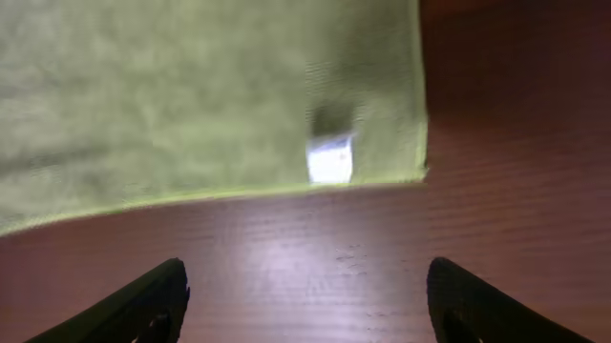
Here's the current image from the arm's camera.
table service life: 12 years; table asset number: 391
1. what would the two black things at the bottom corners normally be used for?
gripping objects
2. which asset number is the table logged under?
391
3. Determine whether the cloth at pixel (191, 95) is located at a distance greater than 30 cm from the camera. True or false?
False.
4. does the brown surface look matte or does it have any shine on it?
It has a soft, pale sheen where light reflects off it.
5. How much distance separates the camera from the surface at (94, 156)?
About 19.2 cm.
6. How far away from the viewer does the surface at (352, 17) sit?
About 14.7 cm.
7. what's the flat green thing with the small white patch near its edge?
a cloth
